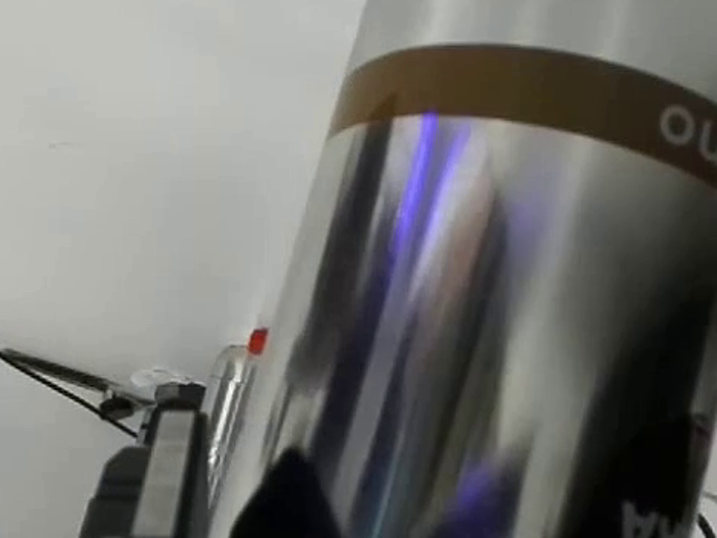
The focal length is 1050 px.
Depth of the spot at pixel x=622, y=338 from the viewer (inches)? Just the number.
Answer:
5.6
Is the spot at pixel x=425, y=456 nearer than 2.4 in to the camera or not? True or false?
Answer:
false
In the actual world, the spot at pixel x=223, y=346 is how far from the spot at pixel x=598, y=136 (inches)? Just the number.
Answer:
25.8
Which object, the spot at pixel x=598, y=136 or the spot at pixel x=61, y=532, has more distance to the camera?
Answer:
spot at pixel x=61, y=532
For the log: distance between the spot at pixel x=72, y=25 and the spot at pixel x=425, y=456 (inches)? Just the number.
Answer:
7.3
